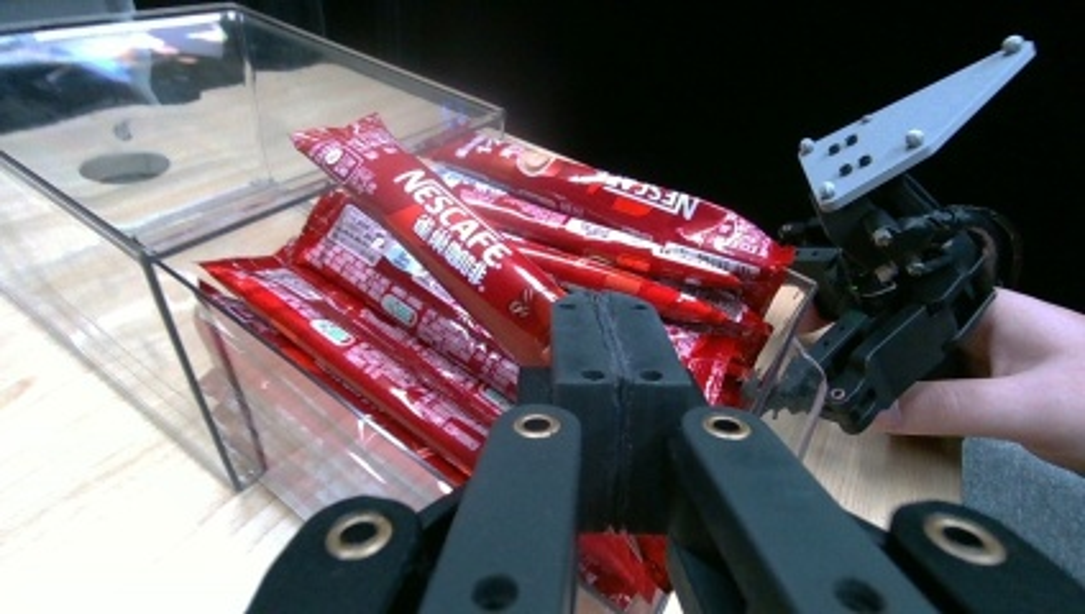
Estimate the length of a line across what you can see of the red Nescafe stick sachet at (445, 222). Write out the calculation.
Actual span ≈ 1.6 cm
Edges: (415, 254), (463, 205)
Apparent span = √((463 − 415)² + (254 − 205)²) = 69 px
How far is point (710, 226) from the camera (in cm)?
19.0
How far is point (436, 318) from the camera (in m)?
0.160
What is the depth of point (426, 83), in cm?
25.0
